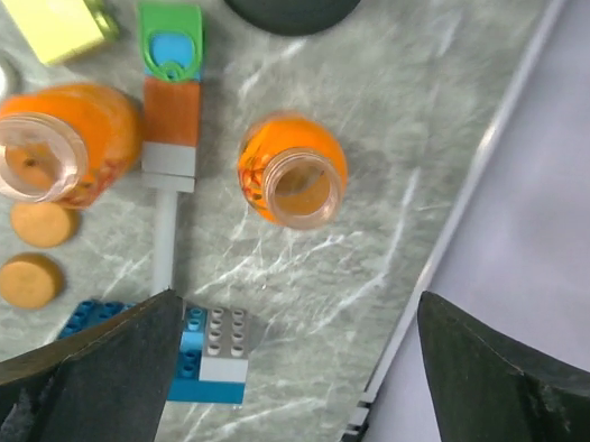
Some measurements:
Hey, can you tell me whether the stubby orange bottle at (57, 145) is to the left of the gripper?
Yep
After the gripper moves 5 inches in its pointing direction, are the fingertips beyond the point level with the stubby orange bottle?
Yep
